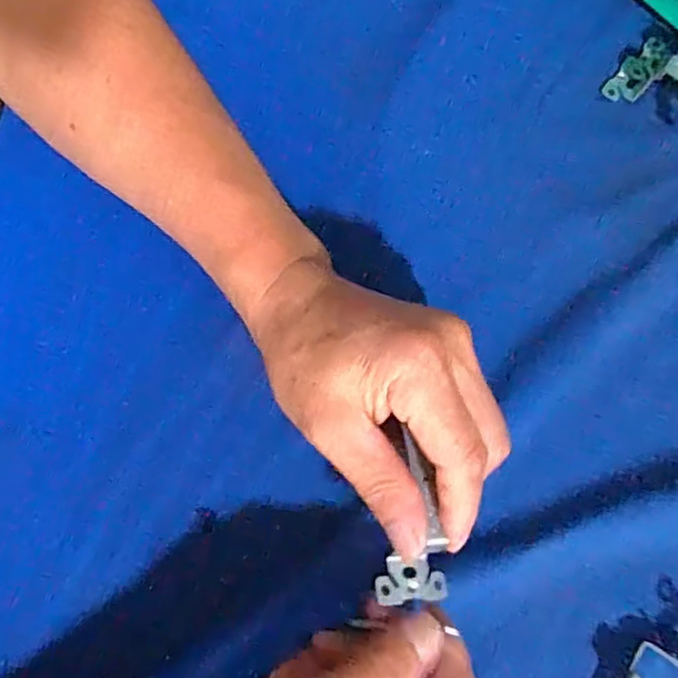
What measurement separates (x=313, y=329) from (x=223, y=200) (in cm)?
7.4

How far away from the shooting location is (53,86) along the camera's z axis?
27.5 centimetres

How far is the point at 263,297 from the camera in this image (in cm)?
27.1

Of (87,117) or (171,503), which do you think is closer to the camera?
(87,117)

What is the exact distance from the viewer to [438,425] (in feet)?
0.763

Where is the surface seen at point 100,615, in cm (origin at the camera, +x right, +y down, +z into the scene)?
(-11.9, 13.4, 30.0)

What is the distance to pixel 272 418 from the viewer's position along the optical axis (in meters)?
0.321

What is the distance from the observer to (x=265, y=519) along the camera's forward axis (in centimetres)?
31.4

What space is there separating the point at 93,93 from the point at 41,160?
62mm

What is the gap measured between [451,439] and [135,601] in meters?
0.184

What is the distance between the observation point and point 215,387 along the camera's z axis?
32.6 centimetres

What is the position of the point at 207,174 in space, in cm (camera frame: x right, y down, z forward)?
(-6.2, -7.5, 27.4)

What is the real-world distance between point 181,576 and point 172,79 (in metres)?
0.242

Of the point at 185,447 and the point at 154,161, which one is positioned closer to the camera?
the point at 154,161

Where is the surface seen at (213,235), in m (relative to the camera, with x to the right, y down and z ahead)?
(-0.059, -0.048, 0.276)

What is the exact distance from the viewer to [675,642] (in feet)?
1.030

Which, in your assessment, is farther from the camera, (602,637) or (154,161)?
(602,637)

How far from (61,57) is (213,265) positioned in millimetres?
118

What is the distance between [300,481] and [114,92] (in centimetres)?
20.8

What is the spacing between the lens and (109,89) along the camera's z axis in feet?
0.895

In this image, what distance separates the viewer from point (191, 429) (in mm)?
327
